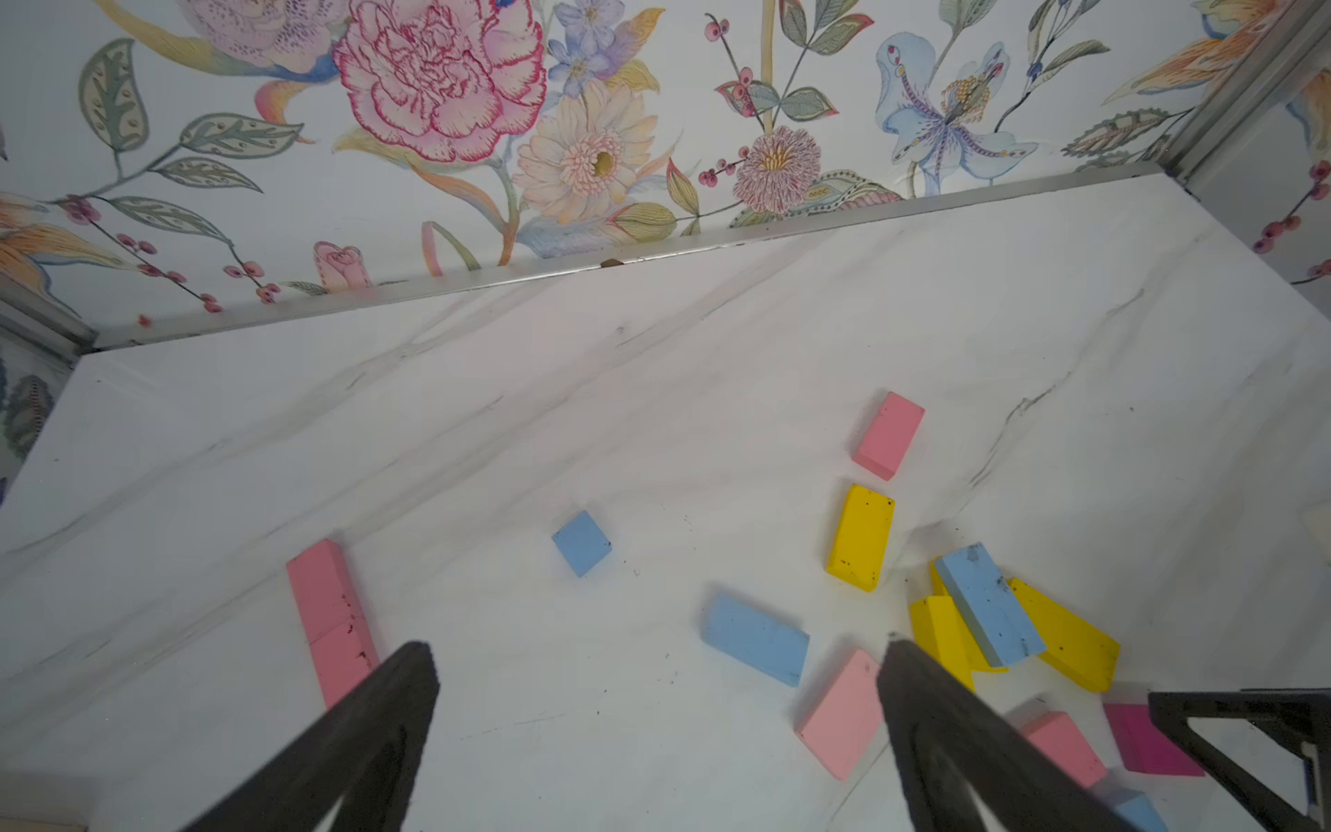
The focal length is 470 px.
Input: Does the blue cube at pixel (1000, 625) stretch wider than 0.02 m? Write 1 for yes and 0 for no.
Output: 1
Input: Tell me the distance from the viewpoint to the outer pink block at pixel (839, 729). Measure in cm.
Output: 26.1 cm, roughly.
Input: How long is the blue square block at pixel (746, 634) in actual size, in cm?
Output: About 6.1 cm, I think.
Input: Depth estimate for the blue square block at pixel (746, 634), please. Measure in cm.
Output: It's about 28.6 cm away.
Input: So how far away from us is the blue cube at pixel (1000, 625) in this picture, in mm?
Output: That's 268 mm.
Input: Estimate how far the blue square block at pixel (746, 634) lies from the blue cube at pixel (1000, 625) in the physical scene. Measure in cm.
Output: Straight line: 14.5 cm.
